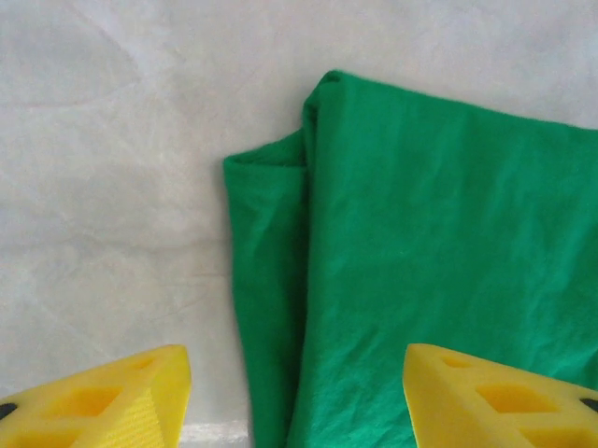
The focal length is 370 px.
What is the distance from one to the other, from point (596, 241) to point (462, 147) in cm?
12.1

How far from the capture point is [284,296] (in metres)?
0.153

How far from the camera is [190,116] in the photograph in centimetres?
13.6

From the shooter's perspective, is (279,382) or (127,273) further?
(279,382)

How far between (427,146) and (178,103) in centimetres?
11.4

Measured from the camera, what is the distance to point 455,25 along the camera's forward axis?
19.0 cm

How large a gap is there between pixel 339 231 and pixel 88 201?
3.69 inches

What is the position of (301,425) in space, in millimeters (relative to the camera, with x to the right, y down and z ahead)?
(3, 83, 151)

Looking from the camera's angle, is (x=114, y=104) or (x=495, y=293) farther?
(x=495, y=293)

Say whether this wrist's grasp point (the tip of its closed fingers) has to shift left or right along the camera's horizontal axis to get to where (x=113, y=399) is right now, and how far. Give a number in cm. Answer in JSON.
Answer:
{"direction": "left", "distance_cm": 3.5}

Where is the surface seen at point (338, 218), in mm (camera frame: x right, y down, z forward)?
(19, -3, 151)

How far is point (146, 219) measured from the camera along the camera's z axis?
0.435 feet

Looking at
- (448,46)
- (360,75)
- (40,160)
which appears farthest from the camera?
(448,46)

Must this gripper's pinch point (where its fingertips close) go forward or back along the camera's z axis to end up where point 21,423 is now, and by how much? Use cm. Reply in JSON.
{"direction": "back", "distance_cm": 3.5}

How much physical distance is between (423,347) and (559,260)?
180 millimetres

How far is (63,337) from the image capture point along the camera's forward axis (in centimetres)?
12.4

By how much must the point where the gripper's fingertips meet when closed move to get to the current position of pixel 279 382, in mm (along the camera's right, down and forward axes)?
(-7, 30, 60)

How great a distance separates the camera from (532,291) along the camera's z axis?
20.5cm

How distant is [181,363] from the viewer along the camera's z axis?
0.087 m

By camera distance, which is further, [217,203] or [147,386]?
[217,203]

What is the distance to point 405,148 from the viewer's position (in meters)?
0.169

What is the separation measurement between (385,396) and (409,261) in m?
0.062

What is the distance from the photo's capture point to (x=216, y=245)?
14.4cm

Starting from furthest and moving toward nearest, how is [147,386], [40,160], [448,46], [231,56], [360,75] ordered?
[448,46] → [360,75] → [231,56] → [40,160] → [147,386]

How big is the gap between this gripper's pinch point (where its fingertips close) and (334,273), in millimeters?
63

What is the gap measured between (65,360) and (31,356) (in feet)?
0.034

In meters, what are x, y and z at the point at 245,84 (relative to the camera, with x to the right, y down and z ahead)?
(-0.019, -0.056, 0.144)
